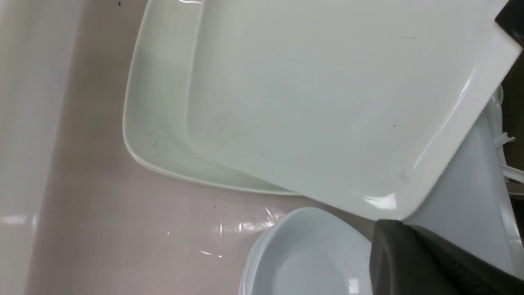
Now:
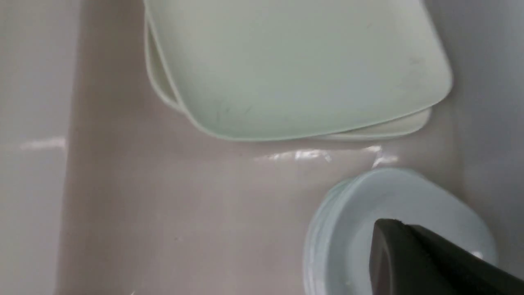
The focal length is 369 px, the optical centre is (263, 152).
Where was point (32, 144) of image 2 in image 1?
[11, 203]
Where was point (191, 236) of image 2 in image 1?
[143, 280]
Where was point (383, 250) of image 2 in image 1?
on the gripper
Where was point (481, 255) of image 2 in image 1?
hidden
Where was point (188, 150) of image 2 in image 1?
[144, 207]
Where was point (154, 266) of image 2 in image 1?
out of view
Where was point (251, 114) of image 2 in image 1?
[196, 175]
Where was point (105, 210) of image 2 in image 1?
[69, 258]
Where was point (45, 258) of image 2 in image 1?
out of view
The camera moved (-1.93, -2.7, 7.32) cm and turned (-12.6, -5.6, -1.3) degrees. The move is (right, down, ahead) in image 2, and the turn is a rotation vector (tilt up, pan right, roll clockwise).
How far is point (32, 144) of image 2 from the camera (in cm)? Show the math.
In image 1: (11, 203)
Lens distortion: small
Without the rotation = (11, 203) rotated by (12.6, 5.6, 1.3) degrees = (62, 116)
Shift in x = 62 - 32 = 30 px
Pixels from centre = 62 - 263 = -201 px
Depth = (focal length · move right - pixels from centre · move ahead) / shift = (369 · (-1.93) - (-201) · 7.32) / 30 = (-712.17 - (-1471.32)) / 30 = 759.15 / 30 = 25.3 cm
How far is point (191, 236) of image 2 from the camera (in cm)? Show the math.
In image 1: (143, 280)
Lens distortion: small
Without the rotation = (143, 280) rotated by (12.6, 5.6, 1.3) degrees = (185, 190)
Shift in y = 190 - 236 = -46 px
Pixels from centre = 190 - 152 = 38 px
Depth = (focal length · move down - pixels from centre · move ahead) / shift = (369 · (-2.7) - 38 · 7.32) / (-46) = (-996.3 - 278.16) / (-46) = -1274.46 / (-46) = 27.7 cm
